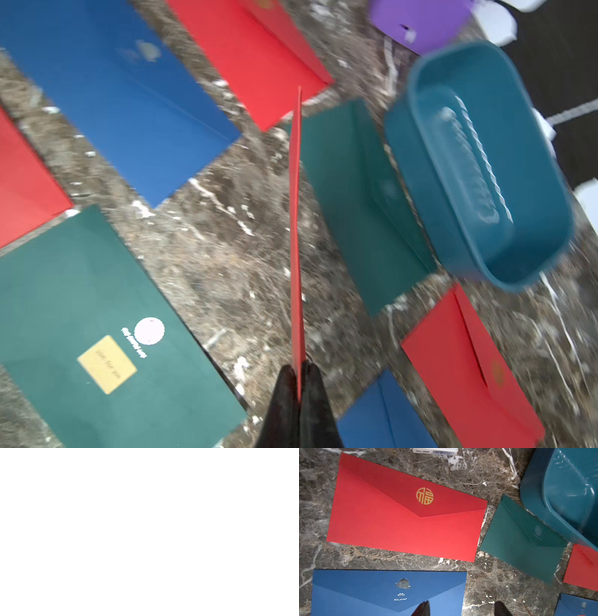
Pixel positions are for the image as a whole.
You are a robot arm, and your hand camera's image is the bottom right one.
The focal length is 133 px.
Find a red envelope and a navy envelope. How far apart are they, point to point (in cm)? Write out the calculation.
Red envelope: at (388, 523), depth ≈ 19.7 cm
Navy envelope: at (355, 612), depth ≈ 19.4 cm
Difference across the image ≈ 13.0 cm
Depth difference = 19.7 − 19.4 = 0.3 cm
Straight-line distance = √(difference across the image² + depth difference²) = √(13.0² + 0.3²) = 13.0 cm
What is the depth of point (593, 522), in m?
0.322
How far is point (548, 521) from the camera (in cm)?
26.0
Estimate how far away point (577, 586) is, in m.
0.366
